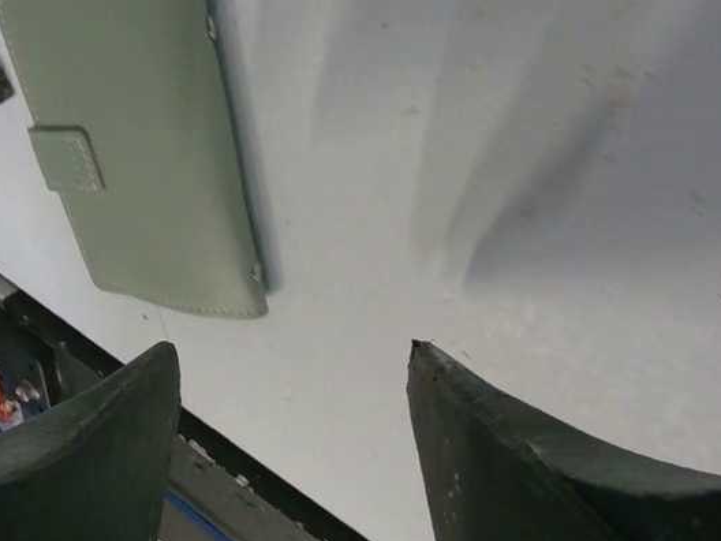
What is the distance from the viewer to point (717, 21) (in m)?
0.106

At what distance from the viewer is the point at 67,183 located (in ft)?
0.615

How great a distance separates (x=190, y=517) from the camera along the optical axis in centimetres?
30.4

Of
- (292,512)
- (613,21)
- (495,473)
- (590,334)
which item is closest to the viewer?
(495,473)

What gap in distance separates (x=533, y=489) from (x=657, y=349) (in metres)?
0.077

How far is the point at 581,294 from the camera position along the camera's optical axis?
14.0cm

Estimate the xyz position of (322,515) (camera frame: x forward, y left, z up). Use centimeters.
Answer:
(24.4, 1.6, -10.3)

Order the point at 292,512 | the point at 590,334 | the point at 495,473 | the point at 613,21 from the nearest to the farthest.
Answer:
the point at 495,473
the point at 613,21
the point at 590,334
the point at 292,512

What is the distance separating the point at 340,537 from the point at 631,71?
0.207 m

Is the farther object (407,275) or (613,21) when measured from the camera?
(407,275)

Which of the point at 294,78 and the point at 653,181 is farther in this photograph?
the point at 294,78

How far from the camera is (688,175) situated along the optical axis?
118mm

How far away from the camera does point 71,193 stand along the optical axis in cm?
19.0

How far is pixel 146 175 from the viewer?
0.559 ft

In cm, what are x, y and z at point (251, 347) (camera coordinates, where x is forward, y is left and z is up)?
(21.4, 4.1, -2.9)

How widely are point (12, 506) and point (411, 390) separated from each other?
106 mm

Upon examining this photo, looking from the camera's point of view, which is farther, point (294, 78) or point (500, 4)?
point (294, 78)

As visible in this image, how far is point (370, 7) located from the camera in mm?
134

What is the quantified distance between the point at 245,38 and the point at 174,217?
0.056m

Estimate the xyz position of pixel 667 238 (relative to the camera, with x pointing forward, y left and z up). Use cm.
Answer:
(12.6, -6.1, 0.6)

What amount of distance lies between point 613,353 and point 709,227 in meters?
0.036

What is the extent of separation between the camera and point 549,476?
7.2 centimetres

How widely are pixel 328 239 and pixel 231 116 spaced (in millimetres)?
45
